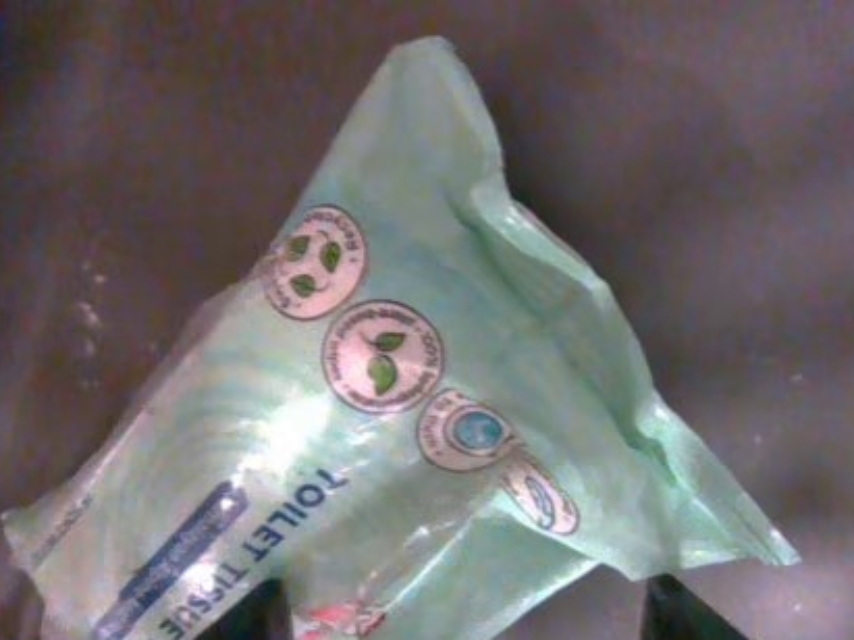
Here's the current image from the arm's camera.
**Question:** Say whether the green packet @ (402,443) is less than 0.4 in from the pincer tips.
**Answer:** No.

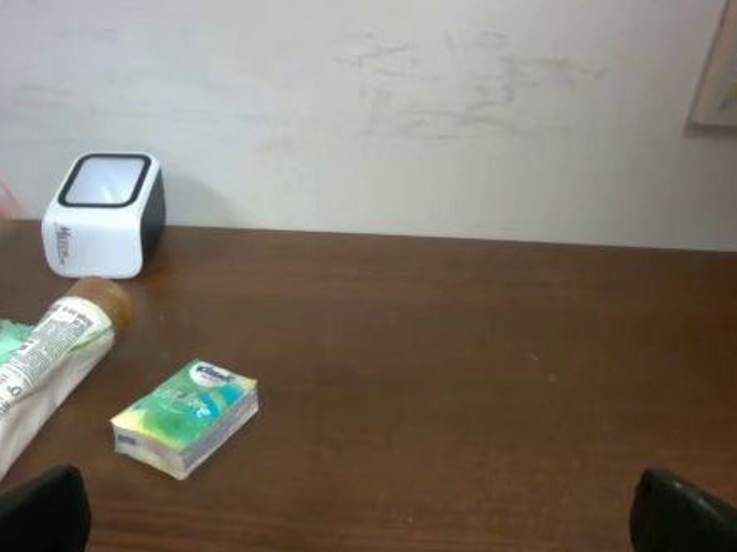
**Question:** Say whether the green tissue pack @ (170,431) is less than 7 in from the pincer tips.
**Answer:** No.

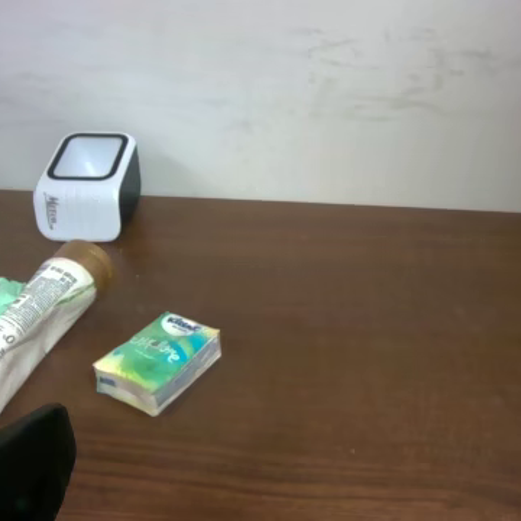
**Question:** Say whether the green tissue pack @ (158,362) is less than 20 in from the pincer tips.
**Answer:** Yes.

